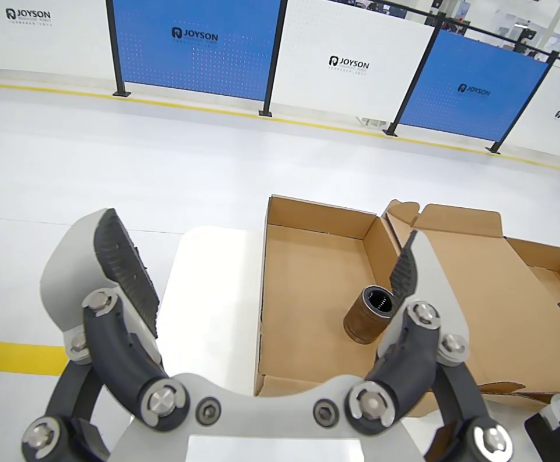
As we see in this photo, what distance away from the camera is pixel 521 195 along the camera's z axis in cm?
258.4

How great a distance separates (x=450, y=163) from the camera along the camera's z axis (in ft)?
9.065

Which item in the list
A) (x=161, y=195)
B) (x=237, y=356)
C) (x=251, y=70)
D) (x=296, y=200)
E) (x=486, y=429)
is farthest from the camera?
(x=251, y=70)

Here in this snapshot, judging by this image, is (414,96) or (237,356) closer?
(237,356)

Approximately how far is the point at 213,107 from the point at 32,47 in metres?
1.602

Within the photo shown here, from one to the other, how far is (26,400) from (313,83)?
9.385 feet

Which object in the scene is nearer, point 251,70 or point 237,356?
point 237,356

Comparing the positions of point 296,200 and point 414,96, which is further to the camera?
point 414,96

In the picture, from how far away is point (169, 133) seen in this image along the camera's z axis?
6.667 feet

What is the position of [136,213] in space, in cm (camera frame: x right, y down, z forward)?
(-75.1, -9.1, 139.8)

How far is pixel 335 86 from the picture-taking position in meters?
2.618

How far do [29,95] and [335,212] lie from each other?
2.823 meters

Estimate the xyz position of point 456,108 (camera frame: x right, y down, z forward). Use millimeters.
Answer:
(1829, -1267, 2834)

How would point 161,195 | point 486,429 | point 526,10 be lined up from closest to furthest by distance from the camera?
point 486,429
point 161,195
point 526,10

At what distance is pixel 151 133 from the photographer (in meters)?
1.989

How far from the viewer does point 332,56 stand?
95.86 inches

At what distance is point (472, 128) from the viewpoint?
3005mm

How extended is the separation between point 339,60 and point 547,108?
2439 millimetres

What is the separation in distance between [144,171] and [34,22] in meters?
1.778

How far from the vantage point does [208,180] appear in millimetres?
1729

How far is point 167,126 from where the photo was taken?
6.889 feet

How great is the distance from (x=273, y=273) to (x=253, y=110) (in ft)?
8.438

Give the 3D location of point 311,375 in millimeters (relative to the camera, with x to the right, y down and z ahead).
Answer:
(39, 178, 351)
